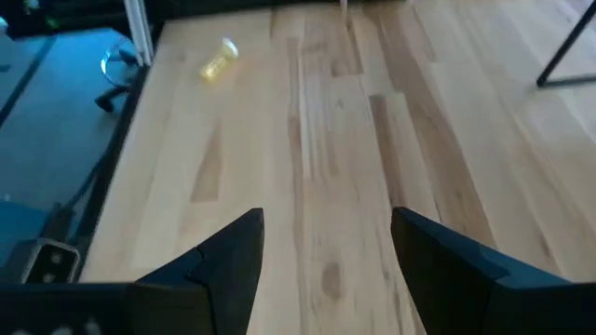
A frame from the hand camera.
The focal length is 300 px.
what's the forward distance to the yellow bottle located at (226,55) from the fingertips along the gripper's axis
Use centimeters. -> Close to 37.0 cm.
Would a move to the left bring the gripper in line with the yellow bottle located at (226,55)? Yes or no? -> yes
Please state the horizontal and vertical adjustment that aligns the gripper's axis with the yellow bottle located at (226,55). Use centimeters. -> Shift 12.4 cm to the left and 5.5 cm up.
